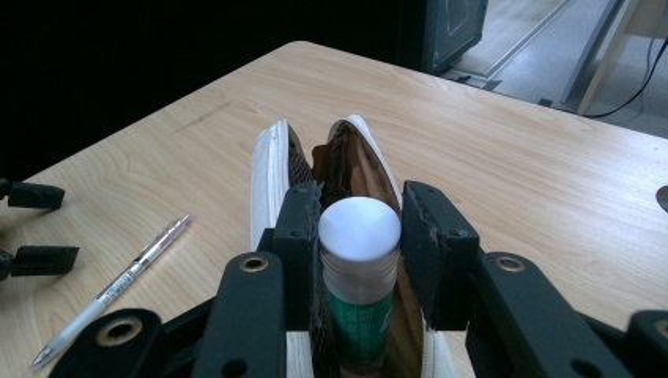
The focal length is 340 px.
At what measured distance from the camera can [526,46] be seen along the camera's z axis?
72.00 inches

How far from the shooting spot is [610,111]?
133.2 cm

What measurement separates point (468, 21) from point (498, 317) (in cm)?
186.8

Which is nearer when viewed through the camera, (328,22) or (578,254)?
(578,254)

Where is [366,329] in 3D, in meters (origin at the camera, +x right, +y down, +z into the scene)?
(0.013, 0.057, 0.138)

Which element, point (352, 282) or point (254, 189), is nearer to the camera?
point (352, 282)

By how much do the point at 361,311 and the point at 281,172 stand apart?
86mm

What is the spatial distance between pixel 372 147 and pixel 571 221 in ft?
0.63

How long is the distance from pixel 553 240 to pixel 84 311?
14.07 inches

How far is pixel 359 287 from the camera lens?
0.341 ft

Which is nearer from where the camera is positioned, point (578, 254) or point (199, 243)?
point (578, 254)

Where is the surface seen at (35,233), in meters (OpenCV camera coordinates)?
(-0.287, 0.044, 0.327)

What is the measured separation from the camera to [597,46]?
1.30 meters

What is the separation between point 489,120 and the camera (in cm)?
37.7

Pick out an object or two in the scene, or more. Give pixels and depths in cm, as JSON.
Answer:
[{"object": "white pencil case", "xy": [271, 169], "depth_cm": 18.5}, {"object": "glue stick", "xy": [359, 237], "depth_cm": 9.4}]

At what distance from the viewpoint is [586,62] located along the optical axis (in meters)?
1.32

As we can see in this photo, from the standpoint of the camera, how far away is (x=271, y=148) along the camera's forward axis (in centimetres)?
20.0

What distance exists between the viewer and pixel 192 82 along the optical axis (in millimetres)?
1030
